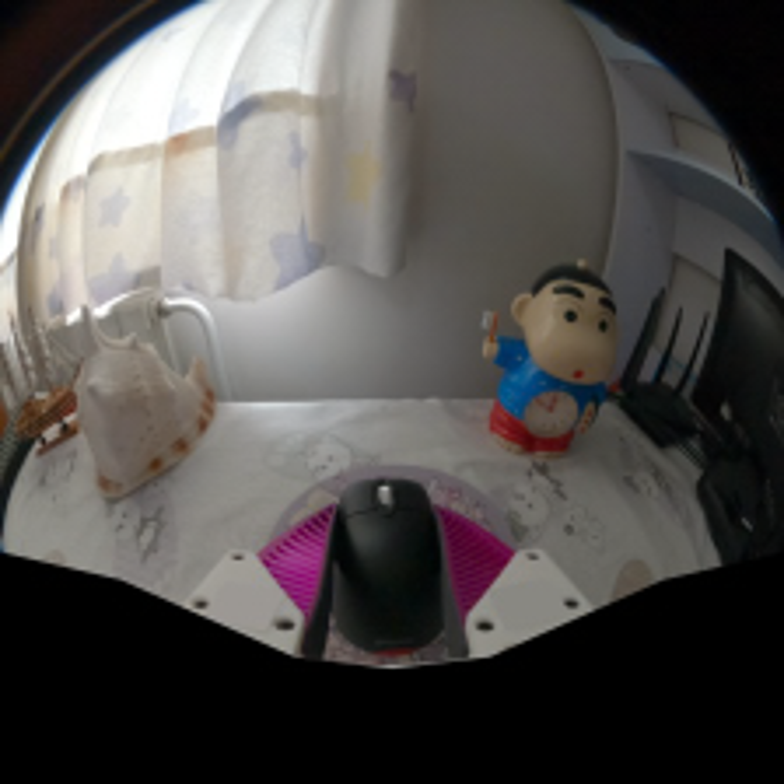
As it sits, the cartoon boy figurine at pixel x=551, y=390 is 21 centimetres tall.
